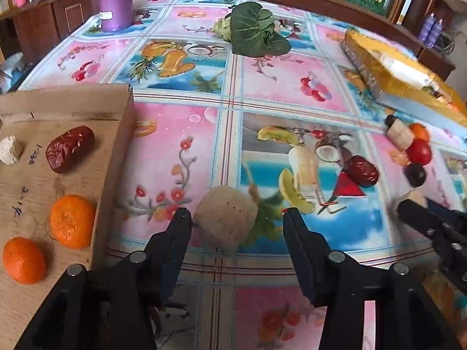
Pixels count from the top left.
If the red date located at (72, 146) slid sideways at a constant speed, which way, left or right, would get it out of the photo sooner?
[1] right
[2] left
-> 2
Moving the center of a region of interest from the red date over to the beige cylindrical chunk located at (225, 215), is the horizontal move to the left or right?
[1] left
[2] right
-> 2
